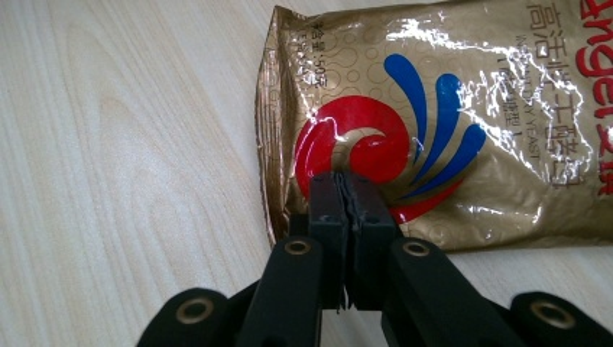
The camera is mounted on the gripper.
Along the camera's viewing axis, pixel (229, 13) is 14 centimetres out.
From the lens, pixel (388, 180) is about 9 centimetres away.
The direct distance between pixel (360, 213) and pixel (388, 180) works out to 2 centimetres.
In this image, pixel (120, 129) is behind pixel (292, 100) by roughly 3 centimetres.
